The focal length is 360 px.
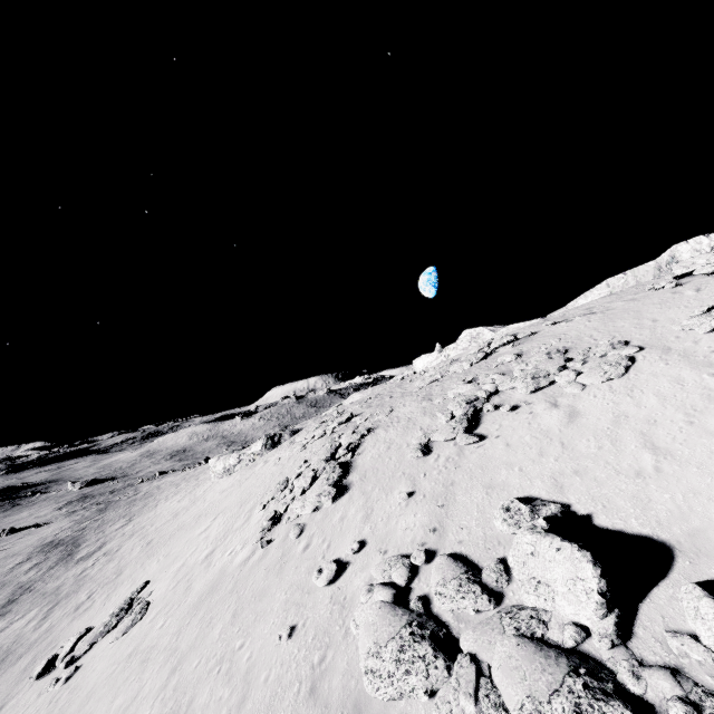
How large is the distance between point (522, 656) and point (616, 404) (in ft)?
30.4

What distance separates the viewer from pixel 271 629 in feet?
37.4

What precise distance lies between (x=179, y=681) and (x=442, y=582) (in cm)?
948

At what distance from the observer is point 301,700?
8844mm

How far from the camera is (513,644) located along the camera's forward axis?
24.3ft

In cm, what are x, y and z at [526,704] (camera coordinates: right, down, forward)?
(305, 627, 644)

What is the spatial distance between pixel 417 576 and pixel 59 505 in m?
92.9

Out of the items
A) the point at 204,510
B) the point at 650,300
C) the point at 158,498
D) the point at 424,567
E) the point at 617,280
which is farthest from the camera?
the point at 158,498

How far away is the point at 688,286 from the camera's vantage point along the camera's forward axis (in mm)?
17297

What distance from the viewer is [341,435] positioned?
23500mm

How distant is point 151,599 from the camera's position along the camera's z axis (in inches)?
720

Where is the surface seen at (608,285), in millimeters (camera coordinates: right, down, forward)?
(19016, -5439, 26984)

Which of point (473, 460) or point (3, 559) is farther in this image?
point (3, 559)

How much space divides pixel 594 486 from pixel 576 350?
9.03m

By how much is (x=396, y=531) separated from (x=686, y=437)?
9.16m

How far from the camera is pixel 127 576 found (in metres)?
23.5

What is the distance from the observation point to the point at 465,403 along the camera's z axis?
17.4 metres

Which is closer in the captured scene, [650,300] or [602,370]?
[602,370]

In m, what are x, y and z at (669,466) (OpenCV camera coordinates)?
(8.46, 2.97, 9.66)

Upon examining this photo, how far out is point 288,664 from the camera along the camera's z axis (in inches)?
392

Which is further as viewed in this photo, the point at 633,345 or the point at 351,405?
the point at 351,405

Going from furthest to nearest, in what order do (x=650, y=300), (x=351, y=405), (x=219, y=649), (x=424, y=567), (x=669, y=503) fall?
(x=351, y=405), (x=650, y=300), (x=219, y=649), (x=424, y=567), (x=669, y=503)

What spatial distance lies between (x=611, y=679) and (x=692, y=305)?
52.4ft
